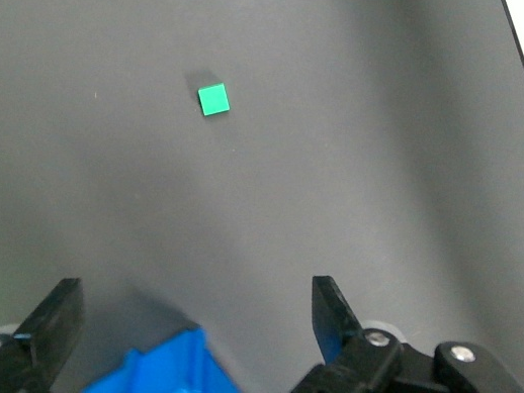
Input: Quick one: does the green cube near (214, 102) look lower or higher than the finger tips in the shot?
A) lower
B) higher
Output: B) higher
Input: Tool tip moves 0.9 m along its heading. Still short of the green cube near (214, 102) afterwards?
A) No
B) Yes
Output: A) No
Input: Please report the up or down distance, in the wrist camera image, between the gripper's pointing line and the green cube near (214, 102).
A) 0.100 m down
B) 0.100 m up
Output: B) 0.100 m up
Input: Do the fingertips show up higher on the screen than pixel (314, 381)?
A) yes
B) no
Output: A) yes
